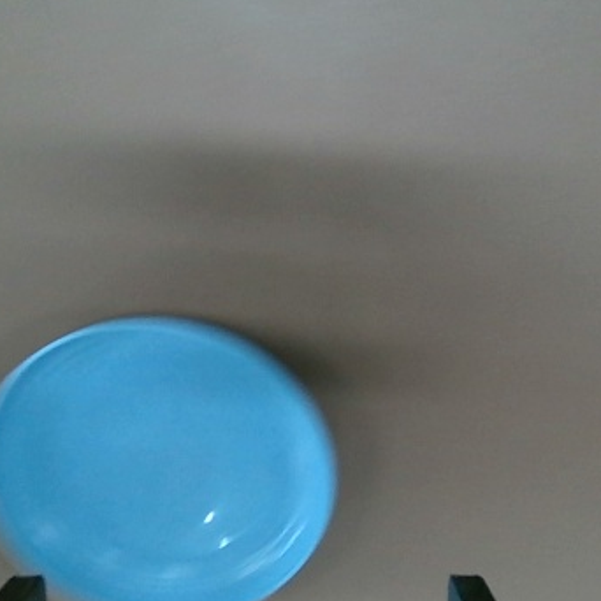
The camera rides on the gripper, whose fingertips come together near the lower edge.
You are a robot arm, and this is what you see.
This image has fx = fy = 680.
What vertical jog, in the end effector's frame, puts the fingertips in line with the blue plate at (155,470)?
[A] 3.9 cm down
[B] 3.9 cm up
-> [A] 3.9 cm down
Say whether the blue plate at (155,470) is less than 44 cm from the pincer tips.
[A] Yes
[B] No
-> [A] Yes
